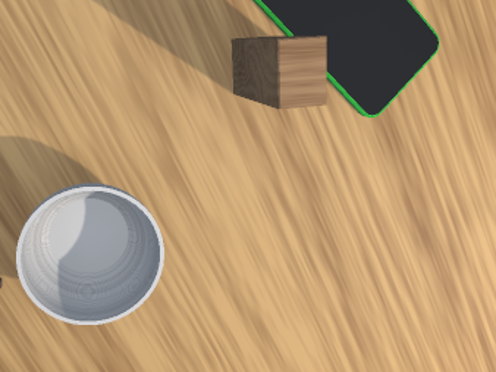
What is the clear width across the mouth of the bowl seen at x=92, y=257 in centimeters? 8 cm
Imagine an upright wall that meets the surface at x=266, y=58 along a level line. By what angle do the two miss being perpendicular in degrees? 90 degrees
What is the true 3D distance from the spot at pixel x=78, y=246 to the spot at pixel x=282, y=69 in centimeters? 18 cm
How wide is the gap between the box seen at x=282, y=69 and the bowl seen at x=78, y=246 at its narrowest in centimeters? 9 cm
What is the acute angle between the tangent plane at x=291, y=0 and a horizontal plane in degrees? 0 degrees
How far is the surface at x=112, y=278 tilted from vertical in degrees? 34 degrees
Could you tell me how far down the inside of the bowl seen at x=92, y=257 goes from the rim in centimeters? 4 cm
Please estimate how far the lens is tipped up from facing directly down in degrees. 22 degrees
